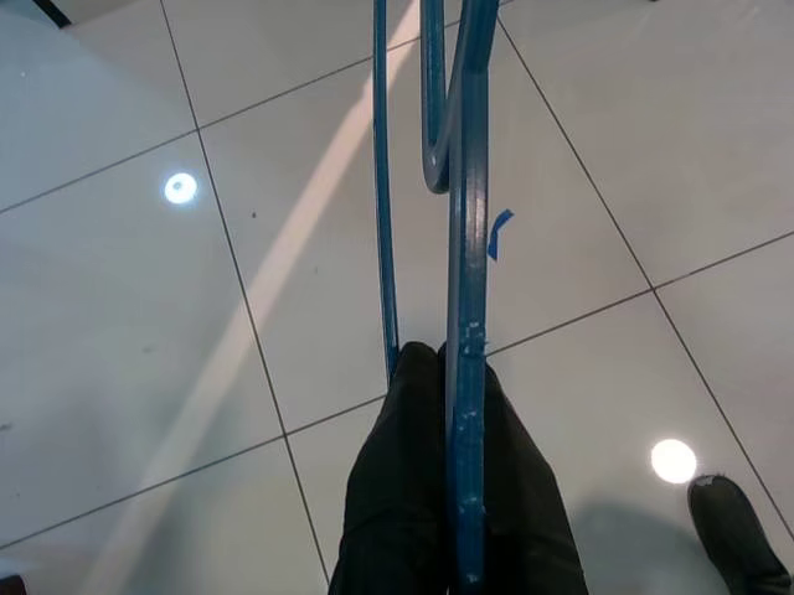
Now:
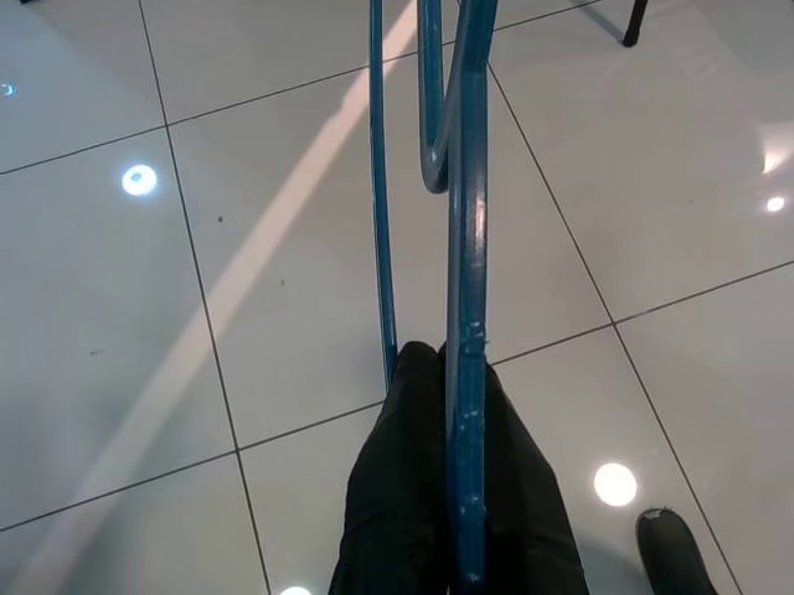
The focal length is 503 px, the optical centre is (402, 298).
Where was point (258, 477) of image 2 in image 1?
[306, 460]
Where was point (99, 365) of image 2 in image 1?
[153, 361]
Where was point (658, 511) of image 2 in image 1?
[710, 478]
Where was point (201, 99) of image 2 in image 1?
[228, 101]
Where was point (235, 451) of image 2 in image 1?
[283, 436]
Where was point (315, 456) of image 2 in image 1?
[360, 438]
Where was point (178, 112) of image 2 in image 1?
[206, 115]
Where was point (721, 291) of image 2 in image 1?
[768, 248]
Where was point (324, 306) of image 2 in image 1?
[359, 292]
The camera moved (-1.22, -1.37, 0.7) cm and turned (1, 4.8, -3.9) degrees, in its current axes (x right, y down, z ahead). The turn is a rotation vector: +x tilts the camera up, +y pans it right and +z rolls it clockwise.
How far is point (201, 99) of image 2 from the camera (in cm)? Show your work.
Same point in image 1: (228, 101)
Lens distortion: small
With the camera's turn undone = (228, 101) rotated by (-1, -4.8, 3.9) degrees = (195, 92)
Shift in y = 92 - 99 = -7 px, too small to triangulate
Depth by eye ≈ 79.9 cm
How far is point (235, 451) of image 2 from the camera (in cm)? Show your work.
Same point in image 1: (283, 436)
Lens distortion: small
With the camera's turn undone = (283, 436) rotated by (-1, -4.8, 3.9) degrees = (227, 439)
Shift in y = 439 - 451 = -12 px
Pixels from centre = 439 - 298 = 141 px
Depth = (focal length · move down - pixels from centre · move ahead) / shift = (503 · (-1.37) - 141 · 0.7) / (-12) = (-689.11 - 98.7) / (-12) = -787.81 / (-12) = 65.7 cm
